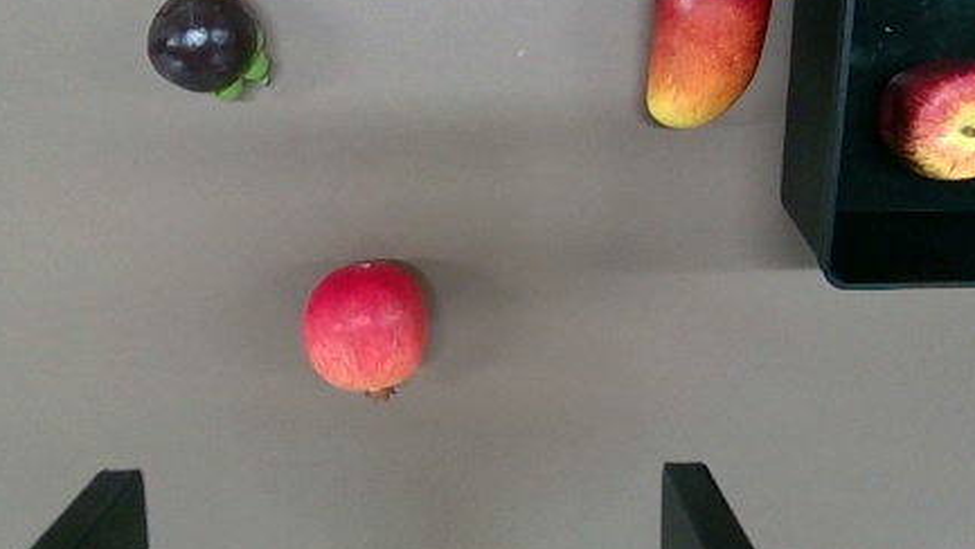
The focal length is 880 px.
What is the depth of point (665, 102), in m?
0.49
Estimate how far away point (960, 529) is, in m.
0.61
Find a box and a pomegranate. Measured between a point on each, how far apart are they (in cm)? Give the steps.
Box: pixel (818, 57), depth ≈ 46.7 cm
Pomegranate: pixel (370, 322), depth ≈ 50.7 cm
Difference across the image ≈ 28.7 cm
Depth difference = 50.7 − 46.7 = 4.0 cm
Total distance = √(difference across the image² + depth difference²) = √(28.7² + 4.0²) = 29.0 cm
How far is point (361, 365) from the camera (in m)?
0.51
